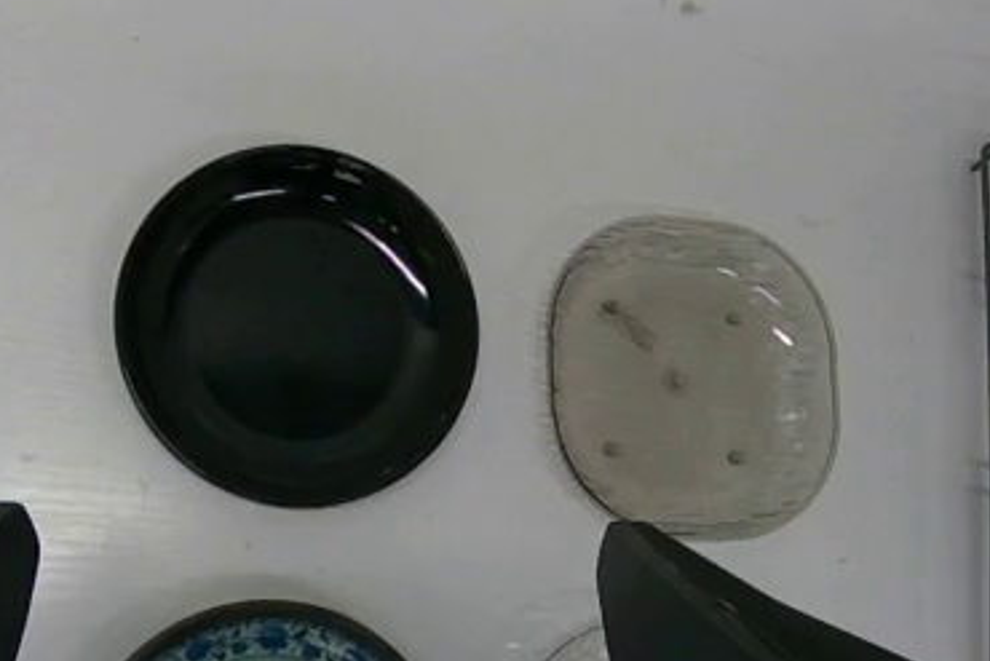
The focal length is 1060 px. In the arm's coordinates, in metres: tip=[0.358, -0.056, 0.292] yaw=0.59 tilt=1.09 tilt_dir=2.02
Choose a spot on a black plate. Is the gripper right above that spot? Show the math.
Black plate: pixel (295, 311)
Where the gripper would land: (165, 588)
Offset right in the picture ≈ 0.048 m
Offset up in the picture ≈ 0.116 m
Picture right, in the arm's axes = (cos(yaw), sin(yaw)) = (cos(0.59), sin(0.59)) = (0.831, 0.556)
Picture up, in the arm's axes = (-sin(yaw), cos(yaw)) = (-0.556, 0.831)
Move = offset right · picture right + offset up · picture up = 0.048 · (0.831, 0.556) + 0.116 · (-0.556, 0.831) = (-0.025, 0.123) m
Target = tip + move = (0.358, -0.056) + (-0.025, 0.123) = (0.333, 0.067) m
Distance to move = √((-0.025)² + 0.123²) = 0.126 m
Lined up (within 0.02 m)? 0.126 ≥ 0.02, so no
